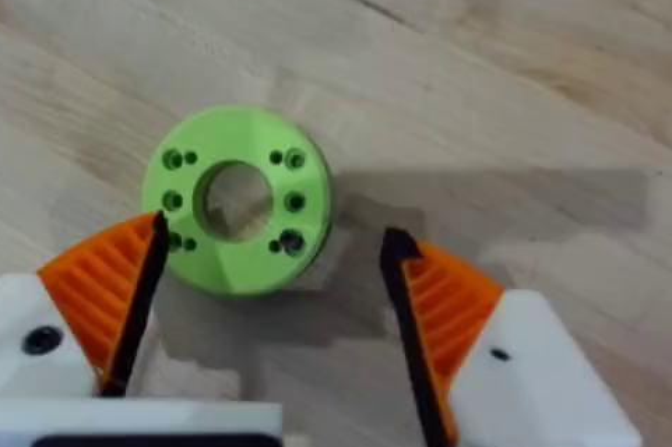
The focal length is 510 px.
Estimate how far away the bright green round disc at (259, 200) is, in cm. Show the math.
Actual size ≈ 8.8 cm
Endpoints: (141, 200), (330, 200)
Size in pixels = 330 - 141 = 189 px
Distance = focal length × actual size / size in pixels = 510 × 8.8 / 189 = 23.7 cm
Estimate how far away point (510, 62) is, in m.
0.234
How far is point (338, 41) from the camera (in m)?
0.245
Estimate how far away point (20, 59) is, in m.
0.269
